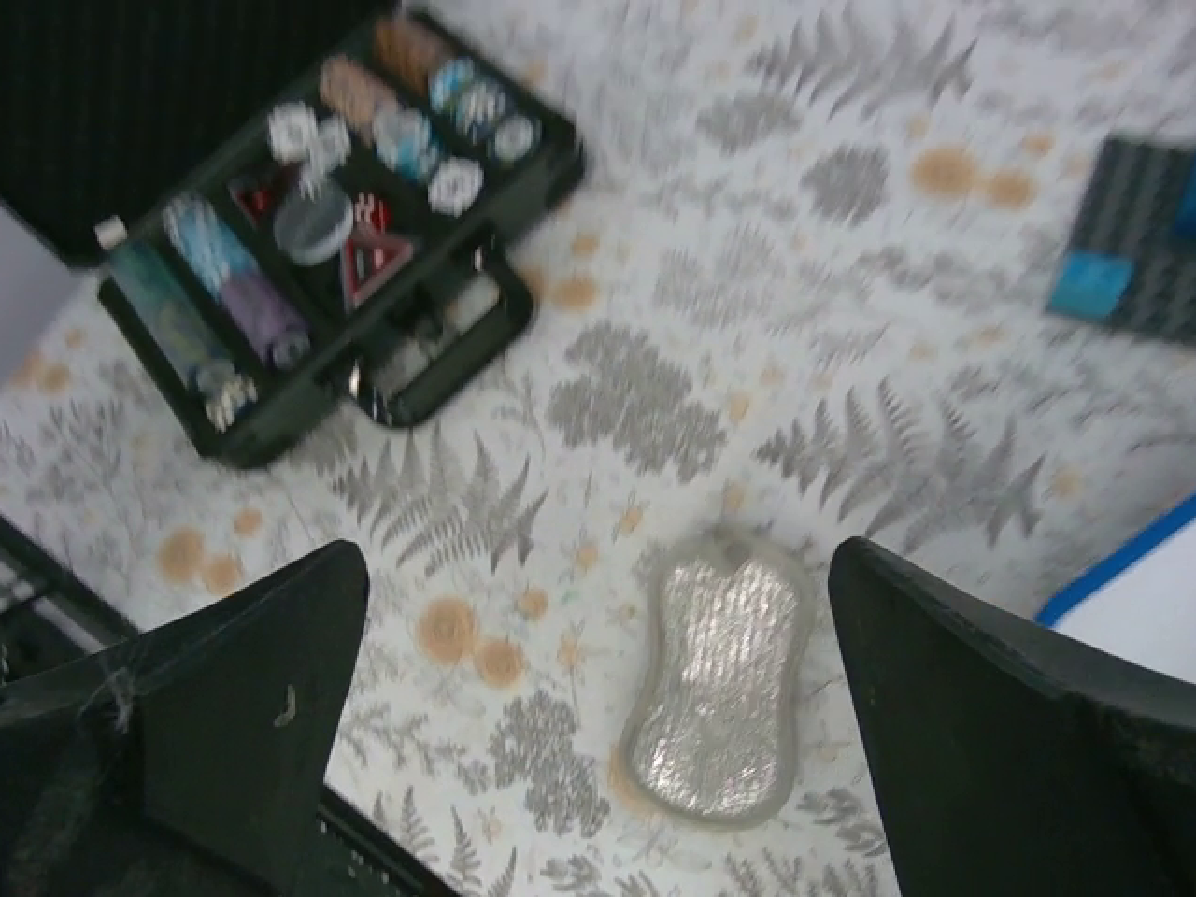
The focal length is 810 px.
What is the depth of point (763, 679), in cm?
42.1
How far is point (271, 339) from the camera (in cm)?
53.3
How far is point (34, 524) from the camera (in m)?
0.608
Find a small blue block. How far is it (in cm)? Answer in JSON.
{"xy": [1096, 275], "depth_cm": 42.9}
